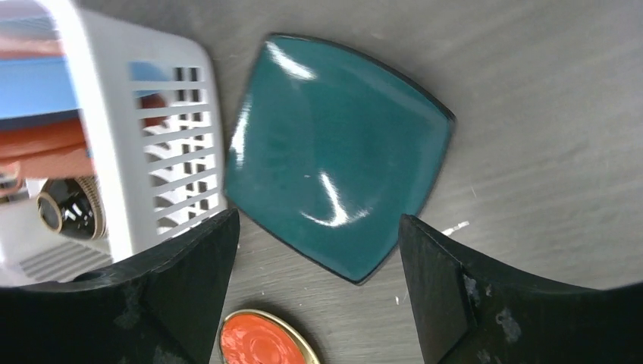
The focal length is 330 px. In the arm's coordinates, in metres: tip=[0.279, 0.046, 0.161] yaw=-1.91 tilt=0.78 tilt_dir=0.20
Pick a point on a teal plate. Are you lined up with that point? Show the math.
Teal plate: at (337, 152)
Spot straight below the gripper: (389, 172)
Error right in the image: about -0.046 m
Error up in the image: about 0.012 m
Image right, in the arm's axes = (cos(yaw), sin(yaw)) = (cos(-1.91), sin(-1.91)) = (-0.333, -0.943)
Image up, in the arm's axes = (-sin(yaw), cos(yaw)) = (0.943, -0.333)
Move = error right * image right + error up * image up = -0.046 * (-0.333, -0.943) + 0.012 * (0.943, -0.333) = (0.027, 0.039) m
New position = tip + move = (0.279, 0.046) + (0.027, 0.039) = (0.306, 0.085) m
Distance to move = sqrt(0.027^2 + 0.039^2) = 0.047 m
Lined up (within 0.02 m)? 0.047 >= 0.02, so no
